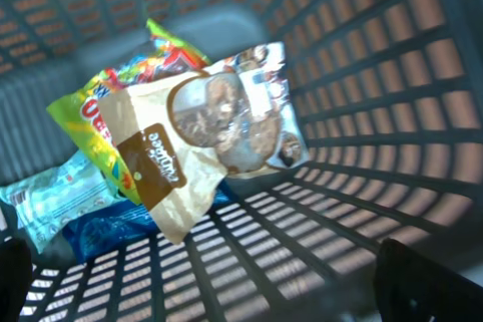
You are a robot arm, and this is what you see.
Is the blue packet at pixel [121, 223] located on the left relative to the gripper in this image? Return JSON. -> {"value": true}
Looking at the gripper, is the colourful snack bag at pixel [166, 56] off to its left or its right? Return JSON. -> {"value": "left"}
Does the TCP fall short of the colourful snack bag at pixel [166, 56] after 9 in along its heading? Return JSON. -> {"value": true}
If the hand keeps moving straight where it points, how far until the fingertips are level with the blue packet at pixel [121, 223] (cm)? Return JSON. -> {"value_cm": 20.8}
